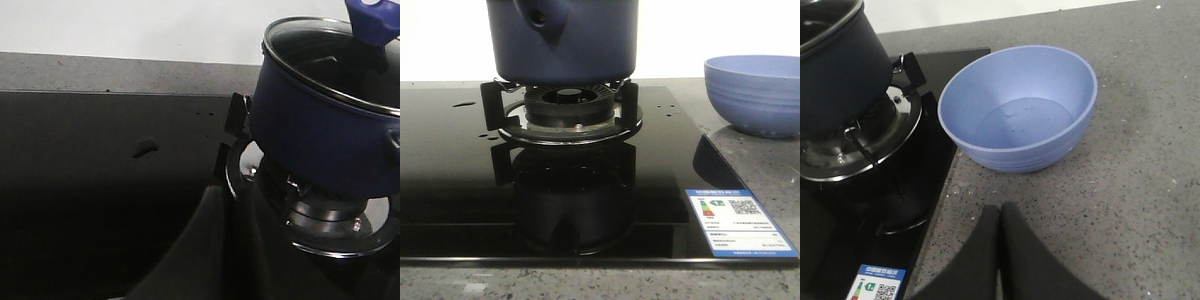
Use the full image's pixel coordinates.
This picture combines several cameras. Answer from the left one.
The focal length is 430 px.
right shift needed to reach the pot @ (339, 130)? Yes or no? yes
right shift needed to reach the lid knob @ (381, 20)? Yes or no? yes
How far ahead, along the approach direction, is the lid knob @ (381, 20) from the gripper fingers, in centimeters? 22.1 centimeters
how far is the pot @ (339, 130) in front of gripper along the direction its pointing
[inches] 7.0 inches
